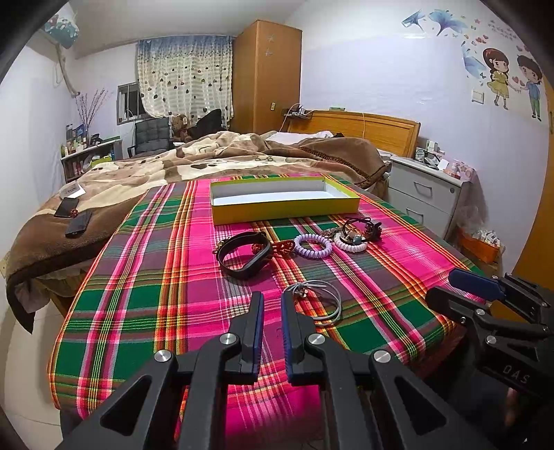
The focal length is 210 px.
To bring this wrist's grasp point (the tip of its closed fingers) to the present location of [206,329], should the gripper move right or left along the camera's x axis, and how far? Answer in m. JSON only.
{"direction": "left", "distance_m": 0.059}

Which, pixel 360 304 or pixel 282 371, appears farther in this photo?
pixel 360 304

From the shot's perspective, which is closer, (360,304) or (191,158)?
(360,304)

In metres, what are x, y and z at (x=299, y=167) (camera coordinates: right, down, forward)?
(0.122, -0.365, 0.987)

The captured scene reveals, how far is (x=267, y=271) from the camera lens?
0.804 ft

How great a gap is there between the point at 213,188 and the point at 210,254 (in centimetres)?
22.7

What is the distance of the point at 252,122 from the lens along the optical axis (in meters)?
2.009

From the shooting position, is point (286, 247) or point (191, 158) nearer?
point (286, 247)

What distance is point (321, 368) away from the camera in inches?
2.59

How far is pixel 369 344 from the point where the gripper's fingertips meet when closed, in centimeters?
10.3

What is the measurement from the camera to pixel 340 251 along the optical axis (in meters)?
0.288

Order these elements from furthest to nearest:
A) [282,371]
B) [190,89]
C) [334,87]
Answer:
[190,89] > [334,87] > [282,371]

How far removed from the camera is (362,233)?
13.04 inches

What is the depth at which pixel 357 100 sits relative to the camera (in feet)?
4.618

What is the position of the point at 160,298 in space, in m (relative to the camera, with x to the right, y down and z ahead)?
(-0.119, 0.059, 0.193)

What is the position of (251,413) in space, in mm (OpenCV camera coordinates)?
(-16, 115, 108)

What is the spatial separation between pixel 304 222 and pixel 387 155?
108.5cm

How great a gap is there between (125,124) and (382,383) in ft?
9.999

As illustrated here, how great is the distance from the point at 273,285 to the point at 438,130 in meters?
1.485

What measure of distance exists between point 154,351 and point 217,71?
121.73 inches

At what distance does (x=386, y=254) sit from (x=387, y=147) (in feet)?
4.362

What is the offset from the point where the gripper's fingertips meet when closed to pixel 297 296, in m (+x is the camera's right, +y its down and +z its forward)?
(0.023, 0.020, 0.077)

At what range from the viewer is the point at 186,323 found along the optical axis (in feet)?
0.565

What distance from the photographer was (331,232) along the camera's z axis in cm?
32.3

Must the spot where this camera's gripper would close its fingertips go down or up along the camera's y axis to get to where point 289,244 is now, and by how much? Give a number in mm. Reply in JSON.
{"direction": "up", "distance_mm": 31}

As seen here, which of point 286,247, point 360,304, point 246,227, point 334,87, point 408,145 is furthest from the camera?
point 334,87

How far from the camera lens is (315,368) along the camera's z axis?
0.067m
